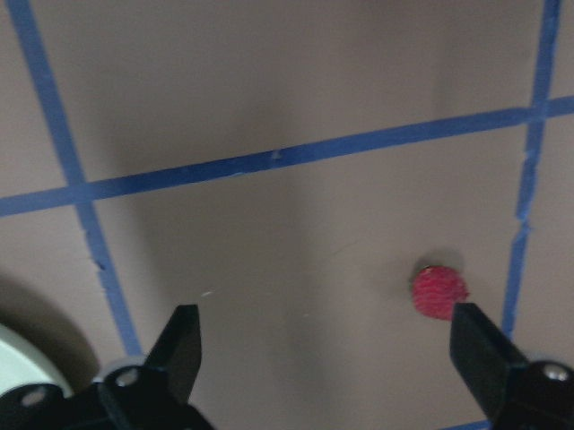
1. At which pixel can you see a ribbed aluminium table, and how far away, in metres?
Ribbed aluminium table not visible.
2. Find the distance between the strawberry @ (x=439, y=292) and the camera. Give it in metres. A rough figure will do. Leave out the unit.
0.23
